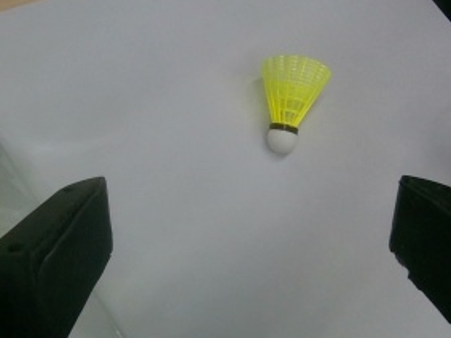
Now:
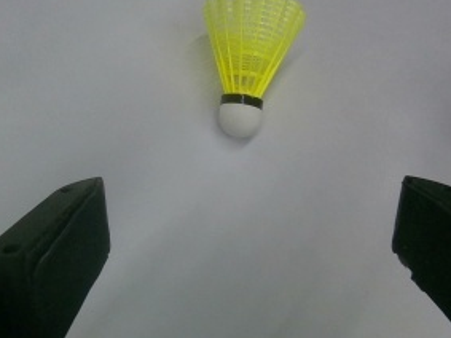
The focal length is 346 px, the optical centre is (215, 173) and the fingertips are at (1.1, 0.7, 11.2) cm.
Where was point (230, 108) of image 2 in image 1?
[276, 132]
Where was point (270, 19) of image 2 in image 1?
[307, 77]
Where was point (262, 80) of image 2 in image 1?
[298, 115]
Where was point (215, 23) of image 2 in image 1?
[270, 76]
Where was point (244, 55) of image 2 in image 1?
[288, 98]
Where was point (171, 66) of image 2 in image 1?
[236, 100]
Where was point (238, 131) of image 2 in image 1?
[280, 148]
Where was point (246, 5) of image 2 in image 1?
[292, 67]
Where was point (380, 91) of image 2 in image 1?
[384, 126]
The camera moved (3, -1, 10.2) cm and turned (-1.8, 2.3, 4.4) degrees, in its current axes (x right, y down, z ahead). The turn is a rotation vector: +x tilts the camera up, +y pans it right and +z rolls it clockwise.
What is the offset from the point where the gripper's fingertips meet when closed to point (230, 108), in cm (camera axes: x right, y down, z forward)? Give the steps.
Same point in image 1: (276, 132)
Lens distortion: small
Without the rotation = (276, 132) rotated by (1.8, -2.3, -4.4) degrees = (258, 117)
Disparity in x = 258 - 230 = 28 px
Pixels from centre = 258 - 215 = 43 px
Depth = (focal length * move right - pixels from centre * move ahead) / disparity = (346 * 3 - 43 * 10.2) / 28 = (1038 - 438.6) / 28 = 599.4 / 28 = 21.4 cm
Right of the camera = (x - centre x) * depth / focal length = (230 - 215) * 21.4 / 346 = 0.9 cm
Down from the camera = (y - centre y) * depth / focal length = (108 - 173) * 21.4 / 346 = -4.0 cm
Offset = (right, down, depth) - fingertips = (0.9, -4.0, 21.4) - (1.1, 0.7, 11.2) = (-0.2, -4.7, 10.2) cm
Between the fingers? no
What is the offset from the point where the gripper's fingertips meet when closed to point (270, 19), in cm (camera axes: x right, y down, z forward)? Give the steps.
Same point in image 1: (307, 77)
Lens distortion: small
Without the rotation = (307, 77) rotated by (1.8, -2.3, -4.4) degrees = (285, 60)
Disparity in y = 60 - 19 = 41 px
Pixels from centre = 60 - 173 = -113 px
Depth = (focal length * move down - pixels from centre * move ahead) / disparity = (346 * (-1) - (-113) * 10.2) / 41 = (-346 - (-1152.6)) / 41 = 806.6 / 41 = 19.7 cm
Right of the camera = (x - centre x) * depth / focal length = (270 - 215) * 19.7 / 346 = 3.1 cm
Down from the camera = (y - centre y) * depth / focal length = (19 - 173) * 19.7 / 346 = -8.8 cm
Offset = (right, down, depth) - fingertips = (3.1, -8.8, 19.7) - (1.1, 0.7, 11.2) = (2.0, -9.5, 8.5) cm
Between the fingers? no
